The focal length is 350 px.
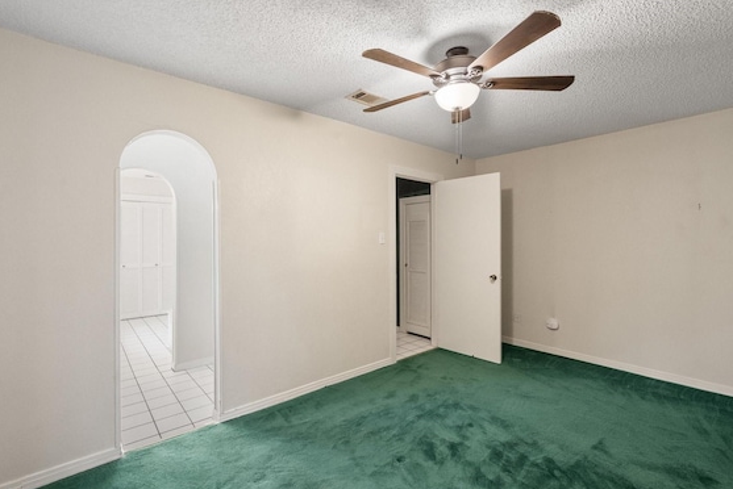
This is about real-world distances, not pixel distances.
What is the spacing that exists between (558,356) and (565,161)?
216cm

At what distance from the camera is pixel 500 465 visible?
2.07 metres

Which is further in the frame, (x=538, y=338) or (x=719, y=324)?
(x=538, y=338)

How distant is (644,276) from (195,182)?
4.50m

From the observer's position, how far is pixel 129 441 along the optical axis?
7.40 ft

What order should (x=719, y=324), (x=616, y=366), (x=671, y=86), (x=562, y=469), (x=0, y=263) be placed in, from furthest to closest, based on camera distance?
(x=616, y=366)
(x=719, y=324)
(x=671, y=86)
(x=562, y=469)
(x=0, y=263)

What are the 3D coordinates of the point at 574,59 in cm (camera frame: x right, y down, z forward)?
(123, -110, 212)

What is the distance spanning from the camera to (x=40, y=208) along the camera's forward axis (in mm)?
1814

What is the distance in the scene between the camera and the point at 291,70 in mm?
2194

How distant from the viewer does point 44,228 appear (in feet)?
5.99

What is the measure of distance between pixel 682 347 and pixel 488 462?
242 cm

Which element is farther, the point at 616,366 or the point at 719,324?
the point at 616,366

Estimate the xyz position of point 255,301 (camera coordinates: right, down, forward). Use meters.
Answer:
(-0.85, 0.44, 2.68)

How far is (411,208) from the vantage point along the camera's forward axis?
4.84m

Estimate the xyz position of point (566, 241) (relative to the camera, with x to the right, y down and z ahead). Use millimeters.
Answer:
(2193, -43, 3969)

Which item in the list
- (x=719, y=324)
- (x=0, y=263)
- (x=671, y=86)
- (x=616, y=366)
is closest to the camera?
(x=0, y=263)

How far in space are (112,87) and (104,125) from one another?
240 millimetres

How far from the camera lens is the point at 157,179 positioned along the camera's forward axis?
5.98 meters

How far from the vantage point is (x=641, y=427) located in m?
2.52

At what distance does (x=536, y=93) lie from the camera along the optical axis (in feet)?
8.56

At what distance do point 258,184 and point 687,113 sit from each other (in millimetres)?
3670

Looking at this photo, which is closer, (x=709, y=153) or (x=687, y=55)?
(x=687, y=55)

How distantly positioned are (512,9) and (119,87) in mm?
2212
